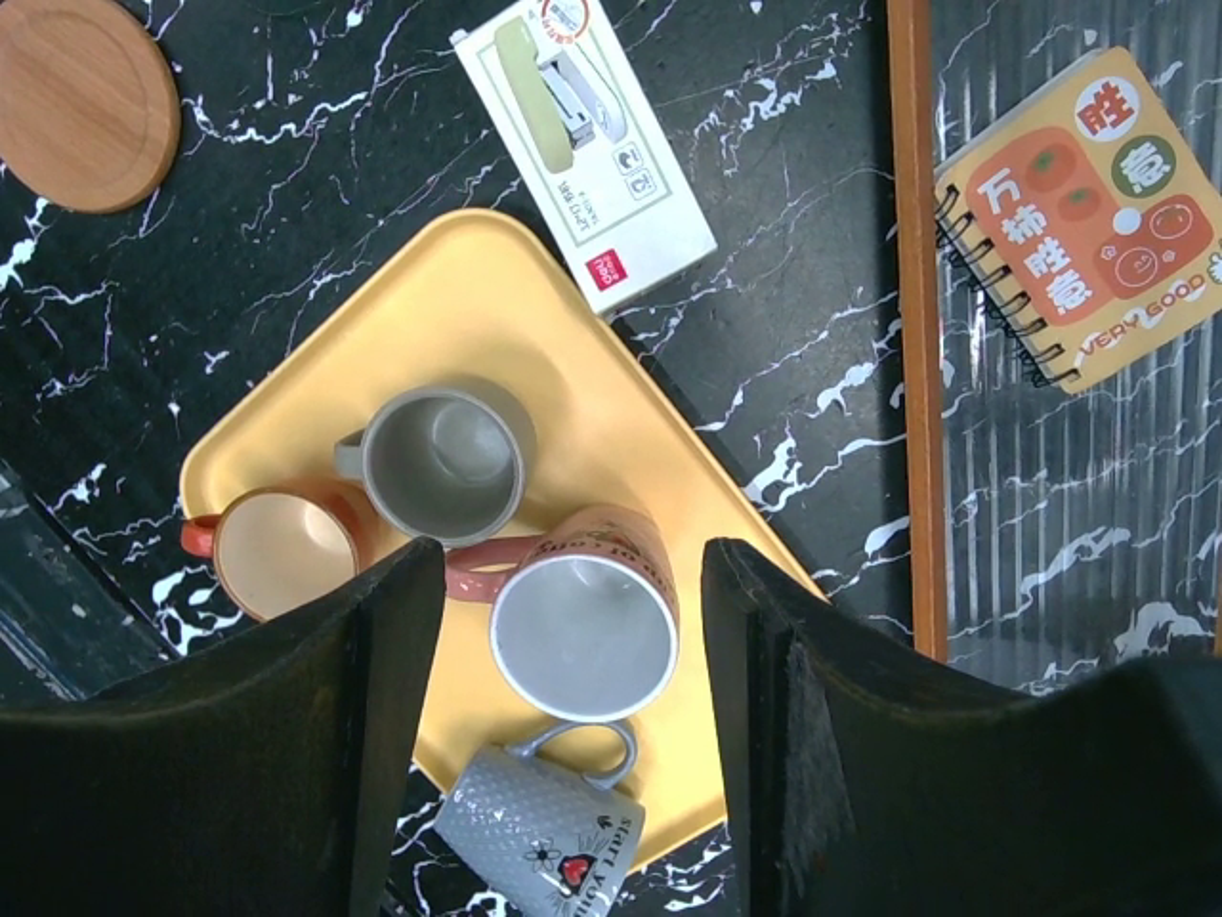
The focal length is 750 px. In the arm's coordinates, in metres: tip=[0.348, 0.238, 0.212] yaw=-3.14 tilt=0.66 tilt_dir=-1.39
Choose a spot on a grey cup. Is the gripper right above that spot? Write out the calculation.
Grey cup: pixel (545, 831)
Spot straight below the gripper: (640, 405)
Gap right in the image ≈ -0.035 m
Gap up in the image ≈ -0.189 m
Image right, in the arm's axes = (cos(yaw), sin(yaw)) = (cos(-3.14), sin(-3.14)) = (-1.000, -0.002)
Image up, in the arm's axes = (-sin(yaw), cos(yaw)) = (0.002, -1.000)
Move = gap right * image right + gap up * image up = -0.035 * (-1.000, -0.002) + (-0.189) * (0.002, -1.000) = (0.035, 0.189) m
Goal = tip + move = (0.348, 0.238) + (0.035, 0.189) = (0.383, 0.427) m
Distance to move = sqrt(0.035^2 + 0.189^2) = 0.192 m
Lined up (within 0.02 m)? 0.192 >= 0.02, so no
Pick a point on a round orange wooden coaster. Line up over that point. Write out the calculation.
Round orange wooden coaster: pixel (86, 85)
Spot straight below the gripper: (640, 405)
Gap right in the image ≈ -0.239 m
Gap up in the image ≈ 0.132 m
Image right, in the arm's axes = (cos(yaw), sin(yaw)) = (cos(-3.14), sin(-3.14)) = (-1.000, -0.002)
Image up, in the arm's axes = (-sin(yaw), cos(yaw)) = (0.002, -1.000)
Move = gap right * image right + gap up * image up = -0.239 * (-1.000, -0.002) + 0.132 * (0.002, -1.000) = (0.239, -0.132) m
Goal = tip + move = (0.348, 0.238) + (0.239, -0.132) = (0.587, 0.106) m
Distance to move = sqrt(0.239^2 + (-0.132)^2) = 0.273 m
Lined up before moving (within 0.02 m)? 0.273 >= 0.02, so no
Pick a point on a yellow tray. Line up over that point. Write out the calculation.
Yellow tray: pixel (472, 297)
Spot straight below the gripper: (640, 405)
Gap right in the image ≈ -0.074 m
Gap up in the image ≈ 0.046 m
Image right, in the arm's axes = (cos(yaw), sin(yaw)) = (cos(-3.14), sin(-3.14)) = (-1.000, -0.002)
Image up, in the arm's axes = (-sin(yaw), cos(yaw)) = (0.002, -1.000)
Move = gap right * image right + gap up * image up = -0.074 * (-1.000, -0.002) + 0.046 * (0.002, -1.000) = (0.074, -0.046) m
Goal = tip + move = (0.348, 0.238) + (0.074, -0.046) = (0.422, 0.192) m
Distance to move = sqrt(0.074^2 + (-0.046)^2) = 0.087 m
Lined up before moving (within 0.02 m)? 0.087 >= 0.02, so no
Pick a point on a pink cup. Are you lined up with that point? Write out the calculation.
Pink cup: pixel (583, 600)
Spot straight below the gripper: (640, 405)
Gap right in the image ≈ -0.021 m
Gap up in the image ≈ -0.082 m
Image right, in the arm's axes = (cos(yaw), sin(yaw)) = (cos(-3.14), sin(-3.14)) = (-1.000, -0.002)
Image up, in the arm's axes = (-sin(yaw), cos(yaw)) = (0.002, -1.000)
Move = gap right * image right + gap up * image up = -0.021 * (-1.000, -0.002) + (-0.082) * (0.002, -1.000) = (0.021, 0.082) m
Goal = tip + move = (0.348, 0.238) + (0.021, 0.082) = (0.369, 0.320) m
Distance to move = sqrt(0.021^2 + 0.082^2) = 0.085 m
Lined up (within 0.02 m)? 0.085 >= 0.02, so no
